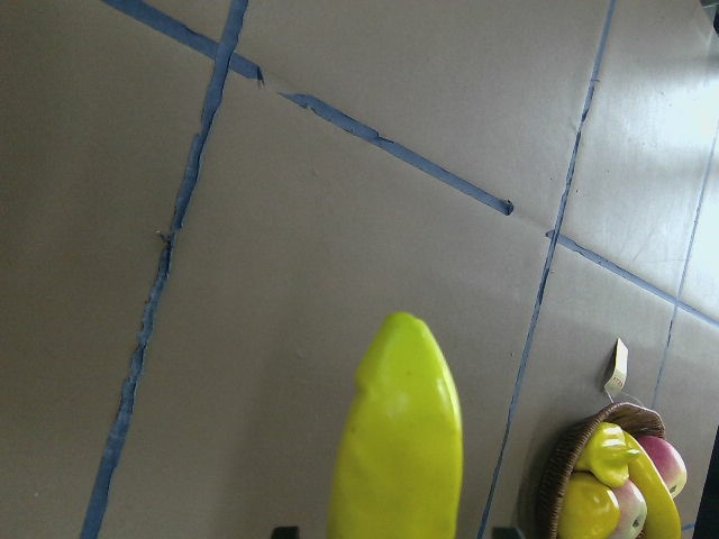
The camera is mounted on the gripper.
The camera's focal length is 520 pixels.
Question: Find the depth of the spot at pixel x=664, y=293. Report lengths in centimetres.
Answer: 78.1

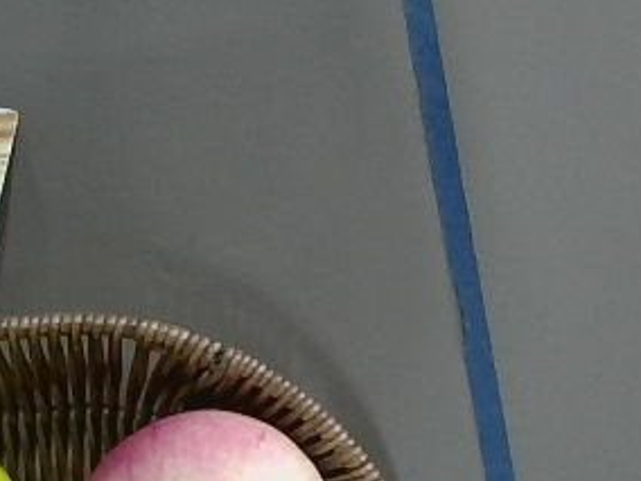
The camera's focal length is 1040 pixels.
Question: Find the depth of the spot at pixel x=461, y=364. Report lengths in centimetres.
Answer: 36.9

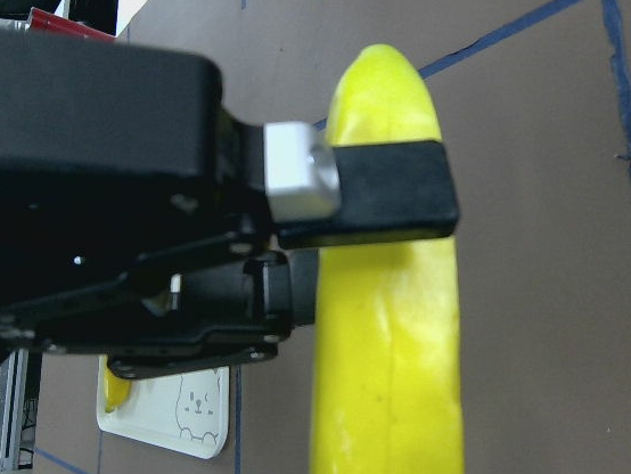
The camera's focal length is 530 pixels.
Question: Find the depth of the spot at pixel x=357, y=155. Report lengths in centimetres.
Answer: 11.5

